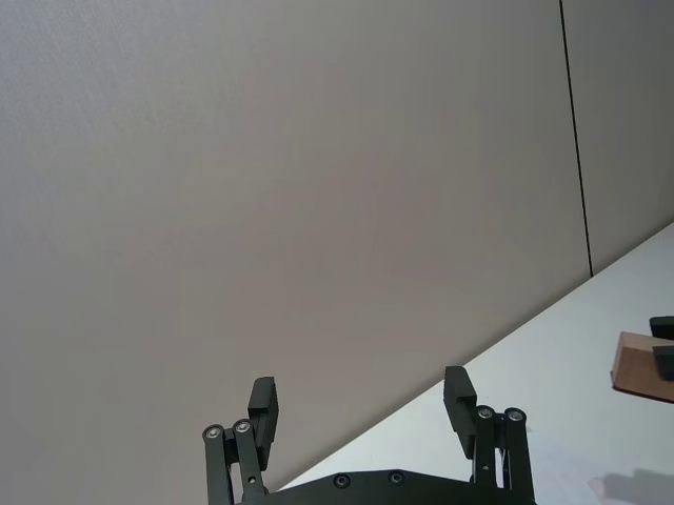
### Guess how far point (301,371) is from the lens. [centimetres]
around 35.9 centimetres

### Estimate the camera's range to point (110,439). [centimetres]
around 29.0 centimetres

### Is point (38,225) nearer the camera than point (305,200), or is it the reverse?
point (38,225)

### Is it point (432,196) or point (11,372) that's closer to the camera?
point (11,372)

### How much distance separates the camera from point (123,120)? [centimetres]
around 26.9 centimetres

